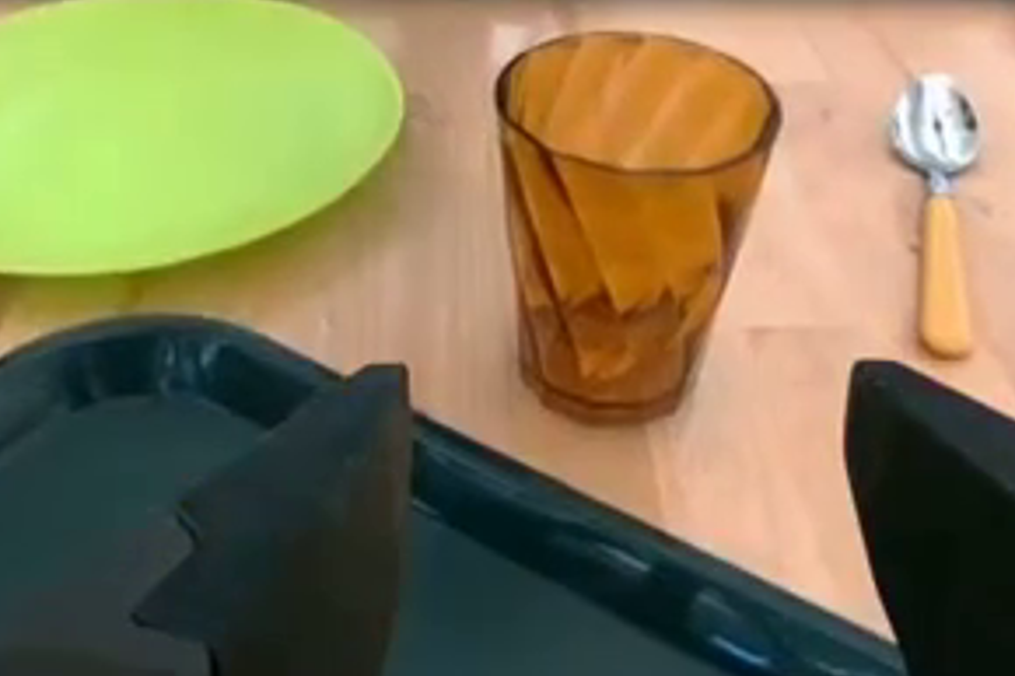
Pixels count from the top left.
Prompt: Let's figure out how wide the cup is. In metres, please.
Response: 0.071 meters.

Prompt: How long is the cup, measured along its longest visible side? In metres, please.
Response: 0.130 meters.

